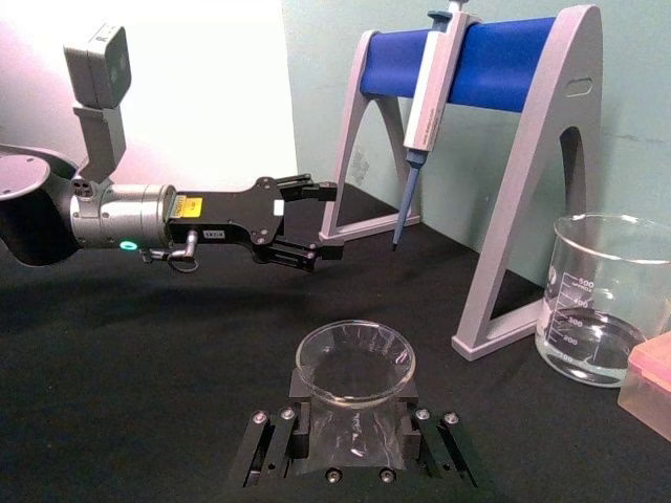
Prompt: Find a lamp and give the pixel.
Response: I can't see the lamp here.

